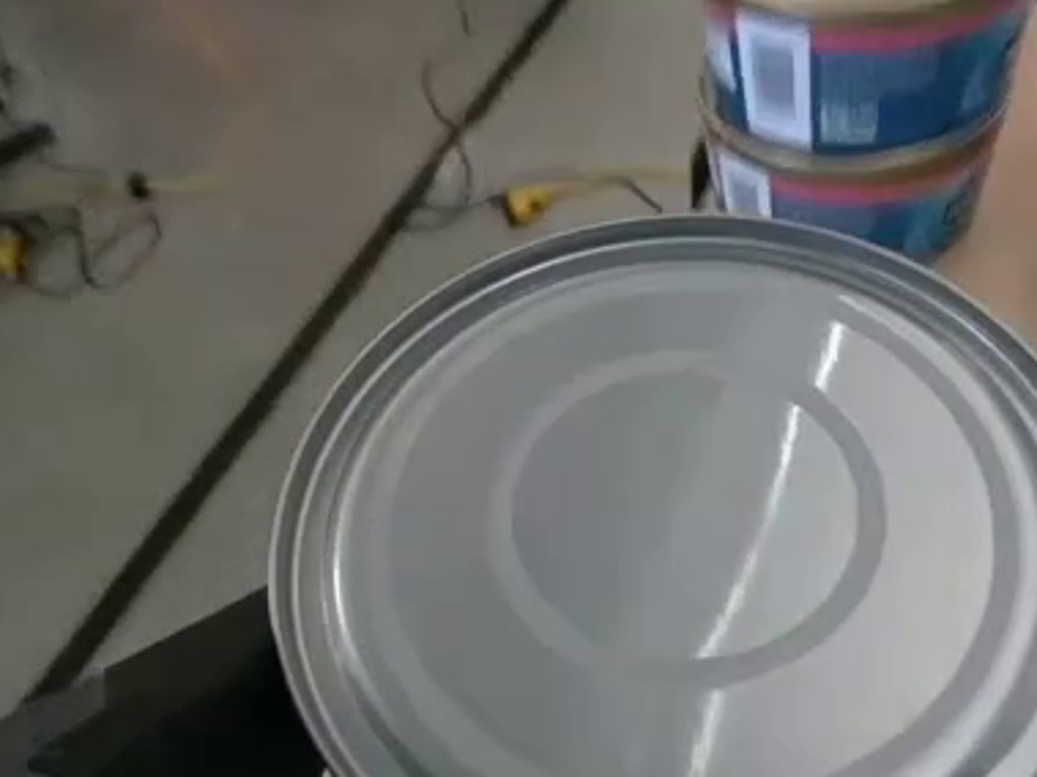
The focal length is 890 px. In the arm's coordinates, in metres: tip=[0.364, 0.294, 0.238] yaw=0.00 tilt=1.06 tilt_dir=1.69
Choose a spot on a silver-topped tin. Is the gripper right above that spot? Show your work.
Silver-topped tin: at (699, 526)
Spot straight below the gripper: (686, 603)
Error right in the image ~ 0.004 m
Error up in the image ~ -0.003 m
Image right, in the arm's axes = (cos(yaw), sin(yaw)) = (cos(0.00), sin(0.00)) = (1.000, 0.000)
Image up, in the arm's axes = (-sin(yaw), cos(yaw)) = (0.000, 1.000)
Move = error right * image right + error up * image up = 0.004 * (1.000, 0.000) + (-0.003) * (0.000, 1.000) = (0.004, -0.003) m
New position = tip + move = (0.364, 0.294) + (0.004, -0.003) = (0.368, 0.291) m
Length of the move = sqrt(0.004**2 + (-0.003)**2) = 0.005 m
Lined up (within 0.02 m)? 0.005 < 0.02, so yes
